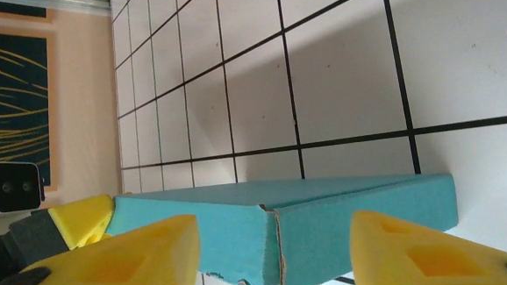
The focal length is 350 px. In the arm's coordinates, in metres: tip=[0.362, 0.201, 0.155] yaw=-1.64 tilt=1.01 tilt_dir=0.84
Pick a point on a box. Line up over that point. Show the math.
Box: at (274, 238)
Where the gripper would land: (485, 179)
Offset right in the picture ≈ -0.017 m
Offset up in the picture ≈ -0.009 m
Picture right, in the arm's axes = (cos(yaw), sin(yaw)) = (cos(-1.64), sin(-1.64)) = (-0.069, -0.998)
Picture up, in the arm's axes = (-sin(yaw), cos(yaw)) = (0.998, -0.069)
Move = offset right * picture right + offset up * picture up = -0.017 * (-0.069, -0.998) + (-0.009) * (0.998, -0.069) = (-0.008, 0.018) m
Goal = tip + move = (0.362, 0.201) + (-0.008, 0.018) = (0.354, 0.219) m
Distance to move = sqrt((-0.008)^2 + 0.018^2) = 0.01970 m
Already lined up (within 0.02 m)? 0.01970 < 0.02, so yes
